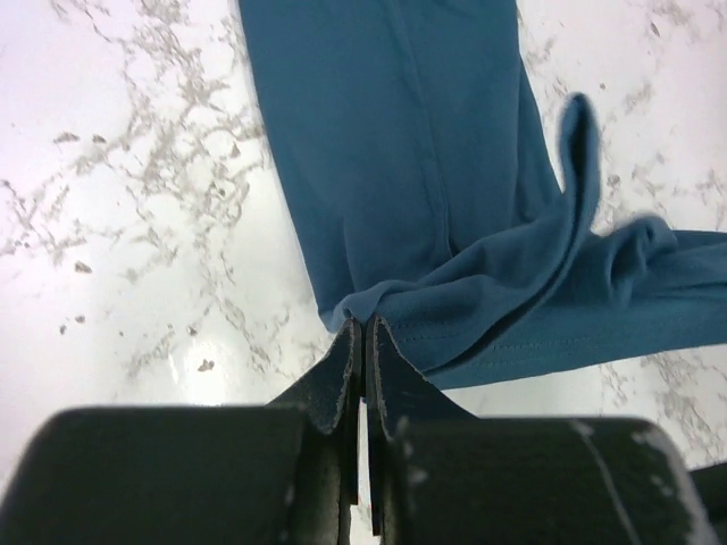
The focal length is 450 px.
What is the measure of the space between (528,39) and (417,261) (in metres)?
0.219

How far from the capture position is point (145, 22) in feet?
1.057

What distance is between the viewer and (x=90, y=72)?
31.1cm

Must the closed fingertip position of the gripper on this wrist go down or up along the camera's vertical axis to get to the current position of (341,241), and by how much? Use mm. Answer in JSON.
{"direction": "up", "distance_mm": 41}

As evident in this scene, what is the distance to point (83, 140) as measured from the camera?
303mm

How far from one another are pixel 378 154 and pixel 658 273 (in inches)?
7.63

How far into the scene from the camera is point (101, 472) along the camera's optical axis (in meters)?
0.031

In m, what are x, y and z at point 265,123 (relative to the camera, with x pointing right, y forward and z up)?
(-0.076, 0.321, 0.109)

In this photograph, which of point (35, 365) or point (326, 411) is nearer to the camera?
point (326, 411)

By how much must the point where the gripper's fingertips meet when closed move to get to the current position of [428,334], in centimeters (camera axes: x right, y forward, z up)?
(2.4, 1.9, -0.4)

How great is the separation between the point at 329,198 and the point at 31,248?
7.83 inches

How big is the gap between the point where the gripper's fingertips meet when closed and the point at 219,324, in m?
0.179

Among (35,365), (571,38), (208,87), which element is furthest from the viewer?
(571,38)

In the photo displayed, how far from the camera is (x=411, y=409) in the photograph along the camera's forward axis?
0.251ft

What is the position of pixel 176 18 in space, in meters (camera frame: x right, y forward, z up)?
(-0.143, 0.326, 0.189)

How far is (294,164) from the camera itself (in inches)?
12.48

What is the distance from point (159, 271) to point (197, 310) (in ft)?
0.119

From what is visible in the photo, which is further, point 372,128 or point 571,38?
point 571,38

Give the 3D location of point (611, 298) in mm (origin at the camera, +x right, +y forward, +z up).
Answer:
(103, 189, -10)

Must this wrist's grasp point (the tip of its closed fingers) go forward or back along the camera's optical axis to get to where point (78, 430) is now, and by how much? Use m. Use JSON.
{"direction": "back", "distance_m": 0.116}

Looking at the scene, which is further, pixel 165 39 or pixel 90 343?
pixel 165 39

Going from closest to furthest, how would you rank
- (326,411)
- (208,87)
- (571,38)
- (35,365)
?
1. (326,411)
2. (35,365)
3. (208,87)
4. (571,38)

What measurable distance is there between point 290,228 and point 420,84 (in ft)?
0.481

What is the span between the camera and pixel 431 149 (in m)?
0.324

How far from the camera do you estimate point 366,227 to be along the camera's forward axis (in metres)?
0.308

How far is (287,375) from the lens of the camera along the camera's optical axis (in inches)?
11.79

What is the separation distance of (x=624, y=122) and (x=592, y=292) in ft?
0.816
